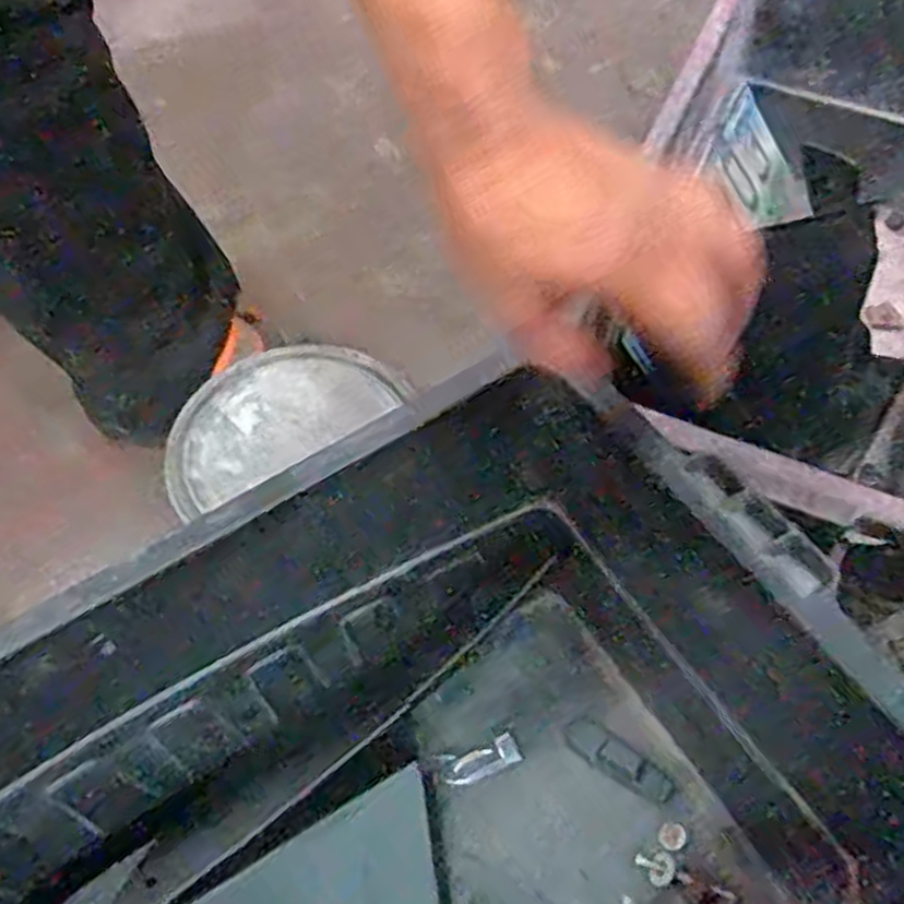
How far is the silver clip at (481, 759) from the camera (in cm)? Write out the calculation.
Opposite edges: (433, 777), (519, 747)
True size ≈ 6.0 cm
Apparent size = √((519 - 433)² + (777 - 747)²) = 91 px
Focal length ≈ 830 px
Depth = focal length × true size / apparent size = 830 × 6.0 / 91 = 54.7 cm
